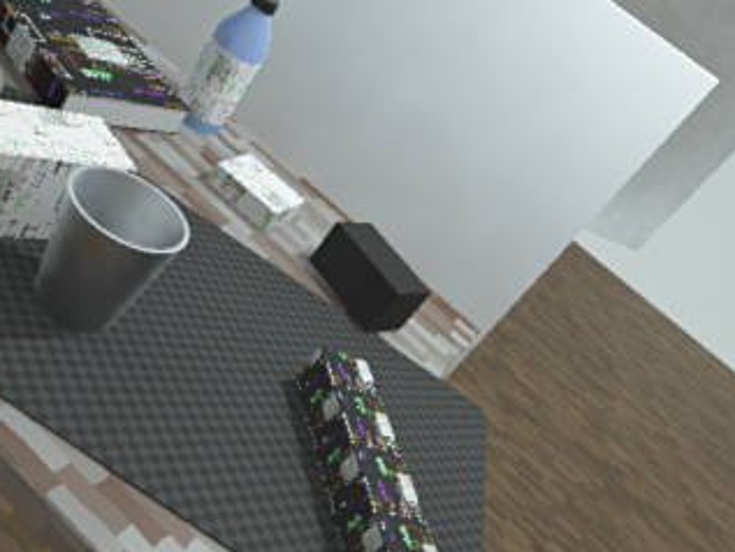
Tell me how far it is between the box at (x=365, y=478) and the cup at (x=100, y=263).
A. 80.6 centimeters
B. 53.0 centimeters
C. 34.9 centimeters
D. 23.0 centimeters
D. 23.0 centimeters
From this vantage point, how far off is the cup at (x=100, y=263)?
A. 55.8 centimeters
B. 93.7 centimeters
A. 55.8 centimeters
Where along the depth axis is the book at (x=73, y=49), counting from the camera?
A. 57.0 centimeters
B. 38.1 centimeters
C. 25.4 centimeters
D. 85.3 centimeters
D. 85.3 centimeters
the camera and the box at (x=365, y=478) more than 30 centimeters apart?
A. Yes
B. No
A. Yes
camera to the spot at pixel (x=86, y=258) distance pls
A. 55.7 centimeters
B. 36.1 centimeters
A. 55.7 centimeters
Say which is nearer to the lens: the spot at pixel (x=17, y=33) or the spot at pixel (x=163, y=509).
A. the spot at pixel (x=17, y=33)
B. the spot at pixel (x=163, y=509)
B. the spot at pixel (x=163, y=509)
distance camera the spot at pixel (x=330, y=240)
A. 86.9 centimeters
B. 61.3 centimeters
A. 86.9 centimeters
